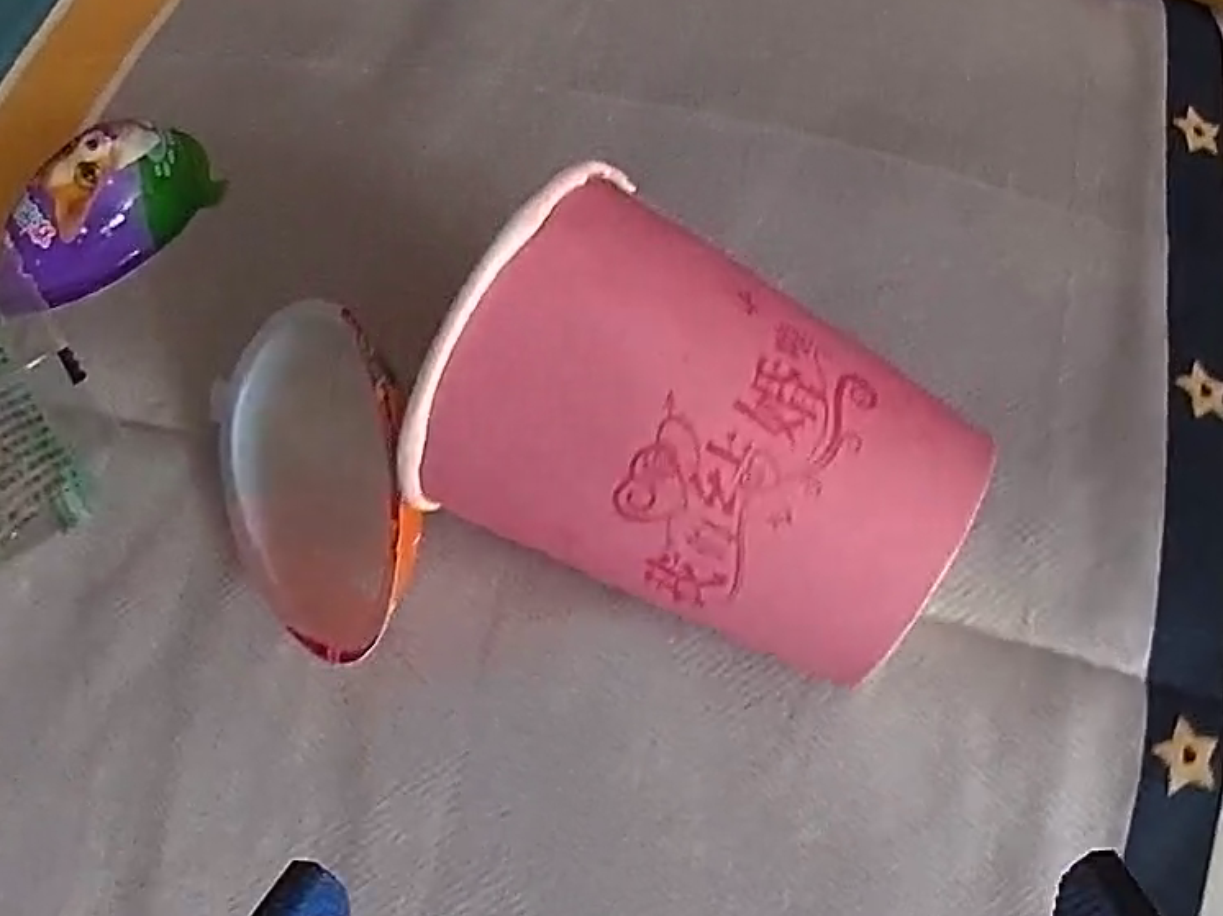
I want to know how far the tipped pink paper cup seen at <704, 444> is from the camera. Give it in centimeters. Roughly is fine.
The depth is 15 centimeters.
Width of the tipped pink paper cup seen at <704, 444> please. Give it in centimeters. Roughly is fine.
6 centimeters
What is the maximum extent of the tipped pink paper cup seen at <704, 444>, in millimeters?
Around 86 millimeters long.
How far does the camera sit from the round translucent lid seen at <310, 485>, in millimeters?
Somewhere near 186 millimeters.
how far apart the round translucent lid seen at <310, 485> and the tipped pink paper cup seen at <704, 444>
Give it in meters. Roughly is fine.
It comes to 0.09 meters.
